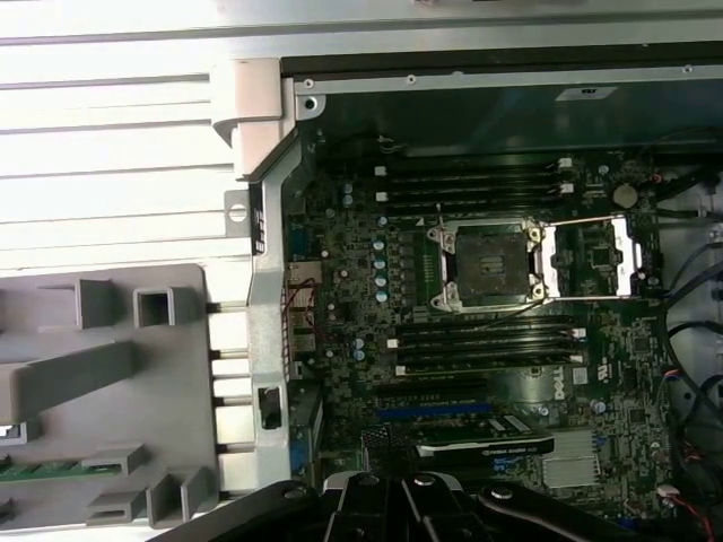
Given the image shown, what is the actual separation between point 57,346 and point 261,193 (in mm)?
266

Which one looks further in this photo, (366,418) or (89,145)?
(89,145)

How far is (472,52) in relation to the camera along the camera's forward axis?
216 mm

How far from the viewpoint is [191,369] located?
374 mm

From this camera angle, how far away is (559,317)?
362 mm

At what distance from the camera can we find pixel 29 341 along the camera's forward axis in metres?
0.370

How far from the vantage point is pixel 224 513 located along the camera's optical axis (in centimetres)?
9.4

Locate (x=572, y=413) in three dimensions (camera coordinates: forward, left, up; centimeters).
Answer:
(36.4, -17.4, -11.3)

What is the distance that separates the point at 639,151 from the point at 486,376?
0.738ft

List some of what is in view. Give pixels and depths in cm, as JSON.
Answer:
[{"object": "socket", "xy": [491, 265], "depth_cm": 36.3}, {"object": "green memory module", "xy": [45, 468], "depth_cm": 35.5}]

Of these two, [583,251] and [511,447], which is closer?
[511,447]

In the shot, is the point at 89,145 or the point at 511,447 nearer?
the point at 511,447

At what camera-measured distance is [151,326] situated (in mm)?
374

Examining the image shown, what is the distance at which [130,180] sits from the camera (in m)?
0.382

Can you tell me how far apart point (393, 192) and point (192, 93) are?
0.645 ft

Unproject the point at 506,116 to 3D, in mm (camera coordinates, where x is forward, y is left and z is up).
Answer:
(278, -92, 99)

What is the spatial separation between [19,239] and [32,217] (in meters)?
0.022

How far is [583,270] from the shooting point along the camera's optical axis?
14.46 inches
